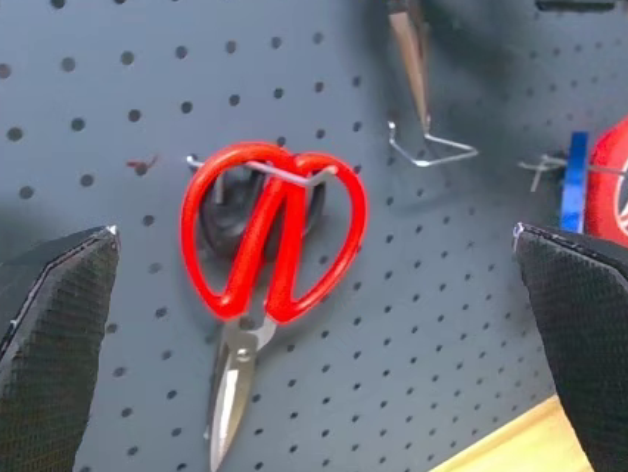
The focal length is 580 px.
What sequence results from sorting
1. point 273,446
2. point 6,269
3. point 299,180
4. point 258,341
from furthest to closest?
point 273,446
point 258,341
point 299,180
point 6,269

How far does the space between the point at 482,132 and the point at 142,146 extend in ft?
0.694

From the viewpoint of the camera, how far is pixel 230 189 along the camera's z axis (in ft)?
0.879

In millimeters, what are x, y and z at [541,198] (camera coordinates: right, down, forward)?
(156, -26, 414)

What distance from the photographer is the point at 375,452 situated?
409 mm

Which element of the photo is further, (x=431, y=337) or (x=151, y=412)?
(x=431, y=337)

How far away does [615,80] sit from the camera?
0.417m

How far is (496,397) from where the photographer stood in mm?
474

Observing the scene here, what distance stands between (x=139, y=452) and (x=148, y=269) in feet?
0.337

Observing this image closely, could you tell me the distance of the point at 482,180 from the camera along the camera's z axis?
375 mm

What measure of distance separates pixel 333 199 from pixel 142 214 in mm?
105

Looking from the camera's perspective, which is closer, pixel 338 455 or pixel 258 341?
pixel 258 341

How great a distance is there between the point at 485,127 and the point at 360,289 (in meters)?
0.125

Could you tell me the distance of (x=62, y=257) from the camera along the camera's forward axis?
0.082m

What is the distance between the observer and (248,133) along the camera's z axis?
27.4cm

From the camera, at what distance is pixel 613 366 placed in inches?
3.23

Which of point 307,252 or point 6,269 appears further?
point 307,252

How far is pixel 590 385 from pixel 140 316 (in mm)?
223

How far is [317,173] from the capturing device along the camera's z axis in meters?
0.269

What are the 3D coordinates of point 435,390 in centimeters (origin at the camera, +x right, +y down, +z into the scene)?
(8.5, 10.9, 42.7)

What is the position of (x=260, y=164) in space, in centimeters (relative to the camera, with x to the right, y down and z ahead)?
(-2.4, -3.1, 25.3)

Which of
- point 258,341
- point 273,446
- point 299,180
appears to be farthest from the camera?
point 273,446

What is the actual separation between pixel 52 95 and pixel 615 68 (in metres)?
0.373
